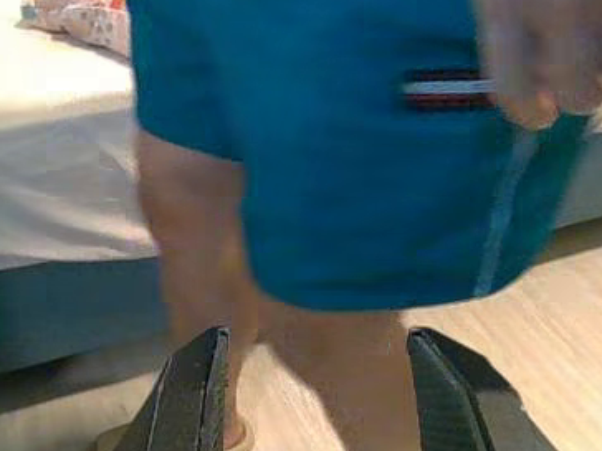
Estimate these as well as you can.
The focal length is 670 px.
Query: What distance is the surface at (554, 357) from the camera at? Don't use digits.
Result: forty-three inches
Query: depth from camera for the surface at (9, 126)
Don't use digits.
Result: twenty-nine inches
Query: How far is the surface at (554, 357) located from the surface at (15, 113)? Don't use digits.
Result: thirty-four inches
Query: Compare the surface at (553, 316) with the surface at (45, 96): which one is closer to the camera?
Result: the surface at (45, 96)
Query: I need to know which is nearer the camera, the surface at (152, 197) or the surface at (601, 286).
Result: the surface at (152, 197)
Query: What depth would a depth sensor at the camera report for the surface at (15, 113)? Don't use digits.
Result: thirty inches
